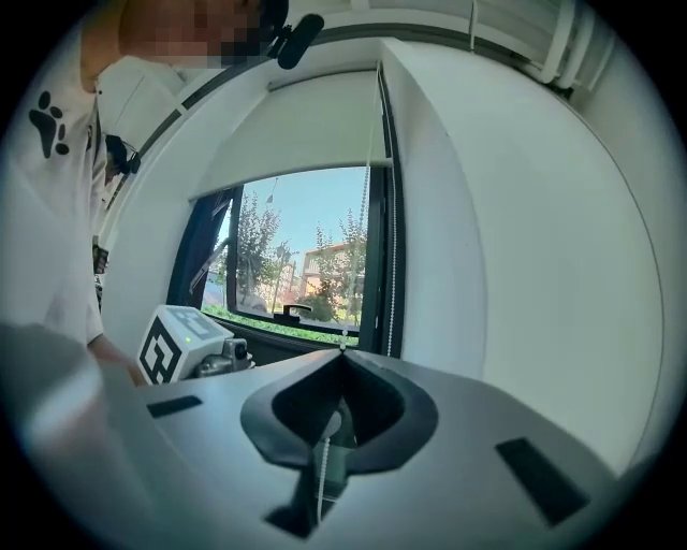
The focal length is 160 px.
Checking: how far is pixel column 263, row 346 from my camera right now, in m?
0.354 m
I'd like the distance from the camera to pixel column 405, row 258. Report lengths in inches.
11.9 in
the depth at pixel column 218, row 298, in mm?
641 mm
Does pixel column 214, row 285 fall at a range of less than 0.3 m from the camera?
no
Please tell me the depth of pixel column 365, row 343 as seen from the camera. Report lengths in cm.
31.2 cm
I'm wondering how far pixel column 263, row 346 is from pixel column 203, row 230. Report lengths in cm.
55.6 cm
